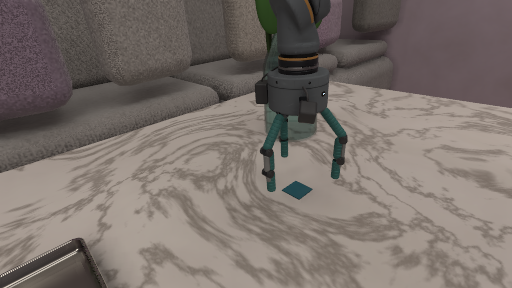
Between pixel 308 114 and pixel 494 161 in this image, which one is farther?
pixel 494 161

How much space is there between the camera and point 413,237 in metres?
0.418

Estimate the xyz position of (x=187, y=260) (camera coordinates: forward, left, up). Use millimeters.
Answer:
(404, 104, -177)

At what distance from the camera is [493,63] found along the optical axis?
189.1 centimetres

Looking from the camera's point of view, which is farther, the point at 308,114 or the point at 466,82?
the point at 466,82

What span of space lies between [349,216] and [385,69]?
2.194 m

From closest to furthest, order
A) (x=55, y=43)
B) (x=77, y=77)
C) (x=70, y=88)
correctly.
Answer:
(x=55, y=43), (x=70, y=88), (x=77, y=77)

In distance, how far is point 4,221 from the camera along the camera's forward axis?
510mm

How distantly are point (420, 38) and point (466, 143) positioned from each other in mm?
1888

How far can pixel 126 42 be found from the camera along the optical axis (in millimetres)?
910

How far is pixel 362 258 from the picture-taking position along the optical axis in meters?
0.389

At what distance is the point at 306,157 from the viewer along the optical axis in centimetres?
66.0

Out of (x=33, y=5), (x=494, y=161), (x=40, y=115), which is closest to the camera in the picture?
(x=494, y=161)

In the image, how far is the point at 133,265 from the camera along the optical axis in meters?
0.402

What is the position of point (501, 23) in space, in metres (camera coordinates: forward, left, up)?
(1.793, -1.658, 0.814)

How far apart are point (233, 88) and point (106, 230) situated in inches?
37.87

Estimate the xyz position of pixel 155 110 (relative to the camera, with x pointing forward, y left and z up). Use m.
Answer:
(1.058, 0.400, 0.133)

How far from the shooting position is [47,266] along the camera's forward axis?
39.8cm

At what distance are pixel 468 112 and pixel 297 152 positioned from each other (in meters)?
0.614

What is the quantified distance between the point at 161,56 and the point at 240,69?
0.610 metres

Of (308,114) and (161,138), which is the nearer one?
(308,114)

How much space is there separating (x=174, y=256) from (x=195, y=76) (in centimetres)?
128.3

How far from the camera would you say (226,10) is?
1266 millimetres
